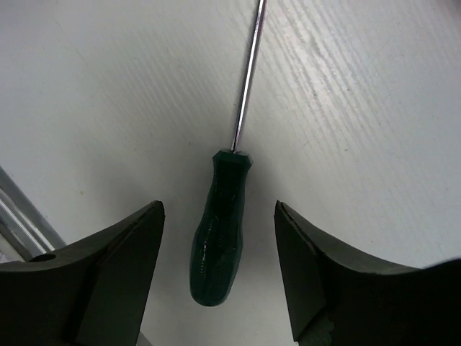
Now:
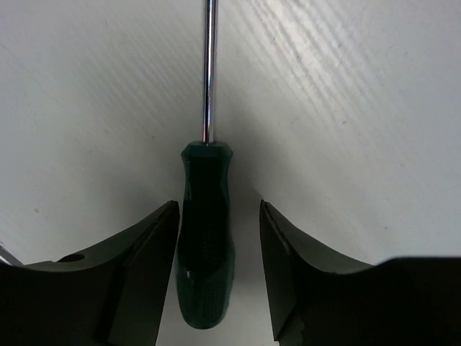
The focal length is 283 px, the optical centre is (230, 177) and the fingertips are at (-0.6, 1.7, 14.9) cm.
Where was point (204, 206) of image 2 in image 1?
[226, 202]
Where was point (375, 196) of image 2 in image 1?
[365, 213]
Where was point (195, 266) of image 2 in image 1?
[210, 250]
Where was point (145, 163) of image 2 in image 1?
[180, 163]
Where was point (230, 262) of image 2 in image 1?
[238, 252]
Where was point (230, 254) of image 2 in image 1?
[239, 245]
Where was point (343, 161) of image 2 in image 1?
[342, 181]
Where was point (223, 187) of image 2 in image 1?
[242, 188]
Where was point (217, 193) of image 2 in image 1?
[238, 193]
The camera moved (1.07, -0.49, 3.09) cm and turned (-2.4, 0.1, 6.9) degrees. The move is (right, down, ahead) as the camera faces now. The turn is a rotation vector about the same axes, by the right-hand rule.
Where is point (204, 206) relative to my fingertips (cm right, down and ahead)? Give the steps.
In image 1: (226, 202)
Lens distortion: small
Without the rotation = (226, 202) rotated by (2.4, -0.1, -6.9) degrees = (228, 190)
Parallax in x = 228 - 204 = 24 px
Pixels from centre = 228 - 230 = -2 px
Depth = (focal length * move right - pixels from centre * move ahead) / parallax = (283 * 1.07 - (-2) * 3.09) / 24 = (302.81 - (-6.18)) / 24 = 308.99 / 24 = 12.9 cm
Right of the camera = (x - centre x) * depth / focal length = (204 - 230) * 12.9 / 283 = -1.2 cm
Down from the camera = (y - centre y) * depth / focal length = (206 - 177) * 12.9 / 283 = 1.3 cm
Offset = (right, down, depth) - fingertips = (-1.2, 1.3, 12.9) - (-0.6, 1.7, 14.9) = (-0.6, -0.4, -2.0) cm
Is that point where the fingertips would close? maybe
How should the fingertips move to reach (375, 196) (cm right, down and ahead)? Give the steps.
In image 1: (365, 213)
Lens distortion: small
Without the rotation = (365, 213) rotated by (2.4, -0.1, -6.9) degrees = (367, 185)
Parallax in y = 185 - 196 = -11 px
Pixels from centre = 185 - 177 = 8 px
Depth = (focal length * move down - pixels from centre * move ahead) / parallax = (283 * (-0.49) - 8 * 3.09) / (-11) = (-138.67 - 24.72) / (-11) = -163.39 / (-11) = 14.9 cm
Right of the camera = (x - centre x) * depth / focal length = (375 - 230) * 14.9 / 283 = 7.6 cm
Down from the camera = (y - centre y) * depth / focal length = (196 - 177) * 14.9 / 283 = 1.0 cm
Offset = (right, down, depth) - fingertips = (7.6, 1.0, 14.9) - (-0.6, 1.7, 14.9) = (8.2, -0.7, 0.0) cm
Is that point where the fingertips would close? no
